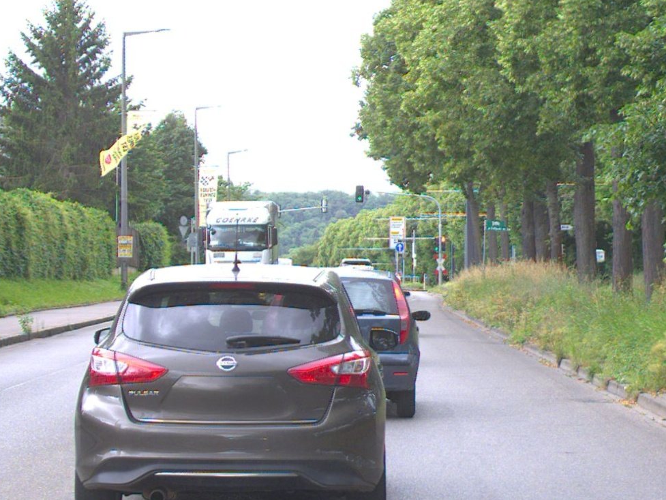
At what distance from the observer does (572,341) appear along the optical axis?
39.6 meters

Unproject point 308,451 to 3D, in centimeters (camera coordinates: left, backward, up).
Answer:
(13, -1242, -106)

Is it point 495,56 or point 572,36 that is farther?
point 495,56

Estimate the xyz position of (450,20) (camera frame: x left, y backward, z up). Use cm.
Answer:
(-310, -6175, 603)

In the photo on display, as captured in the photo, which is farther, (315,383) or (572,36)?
(572,36)

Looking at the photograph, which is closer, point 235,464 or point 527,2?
point 235,464

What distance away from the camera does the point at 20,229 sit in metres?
74.9

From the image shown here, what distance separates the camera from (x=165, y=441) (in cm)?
1249

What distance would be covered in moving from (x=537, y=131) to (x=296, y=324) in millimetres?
47852

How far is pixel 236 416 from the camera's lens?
1253 centimetres

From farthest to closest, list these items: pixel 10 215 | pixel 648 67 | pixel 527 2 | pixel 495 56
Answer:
pixel 10 215, pixel 495 56, pixel 527 2, pixel 648 67

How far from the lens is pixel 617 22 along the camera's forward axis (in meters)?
39.3

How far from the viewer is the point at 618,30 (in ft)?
130

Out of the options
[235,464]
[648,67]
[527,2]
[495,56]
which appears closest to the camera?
[235,464]

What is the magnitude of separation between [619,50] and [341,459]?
90.4 feet

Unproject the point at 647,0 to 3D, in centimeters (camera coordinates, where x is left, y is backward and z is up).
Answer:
(-556, -4127, 438)

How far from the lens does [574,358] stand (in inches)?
1435

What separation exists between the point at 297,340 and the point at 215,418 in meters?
0.61

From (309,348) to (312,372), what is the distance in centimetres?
13

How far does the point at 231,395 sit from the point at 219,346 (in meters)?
0.33

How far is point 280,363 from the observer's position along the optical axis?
41.5 ft

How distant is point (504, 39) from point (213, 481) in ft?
128

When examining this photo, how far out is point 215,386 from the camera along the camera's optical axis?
12.5m
